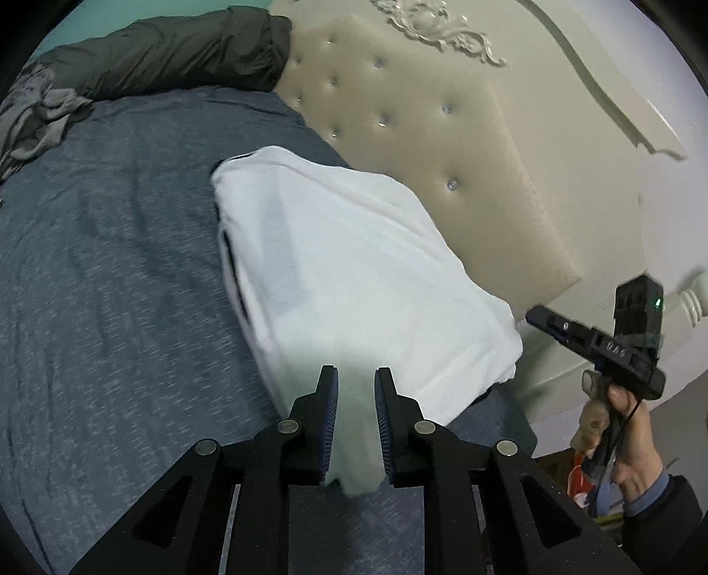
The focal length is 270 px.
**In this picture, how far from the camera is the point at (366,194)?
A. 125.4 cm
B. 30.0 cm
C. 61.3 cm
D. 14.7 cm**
B

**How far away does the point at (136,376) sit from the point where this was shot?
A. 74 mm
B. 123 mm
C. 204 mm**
C

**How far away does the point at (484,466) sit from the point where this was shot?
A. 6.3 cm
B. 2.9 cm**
A

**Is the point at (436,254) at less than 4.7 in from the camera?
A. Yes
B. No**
B

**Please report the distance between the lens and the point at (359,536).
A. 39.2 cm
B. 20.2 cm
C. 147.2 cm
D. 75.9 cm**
B

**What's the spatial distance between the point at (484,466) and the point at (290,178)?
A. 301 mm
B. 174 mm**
A

